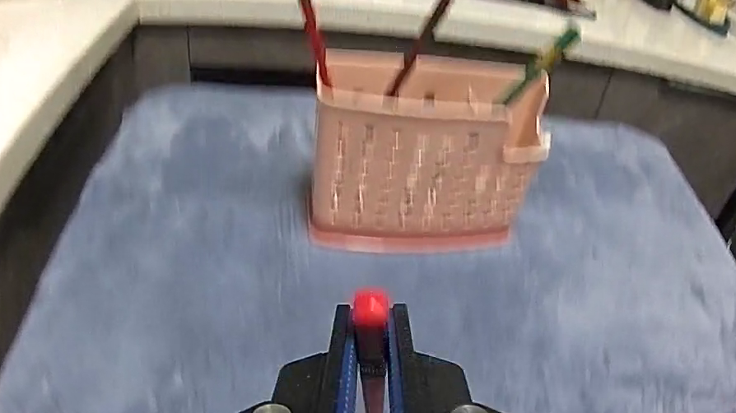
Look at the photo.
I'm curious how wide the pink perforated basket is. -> I'd put it at 179 mm.
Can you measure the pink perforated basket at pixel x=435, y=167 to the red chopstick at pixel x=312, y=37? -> Approximately 136 mm.
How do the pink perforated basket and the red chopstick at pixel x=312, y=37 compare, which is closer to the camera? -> Looks like the red chopstick.
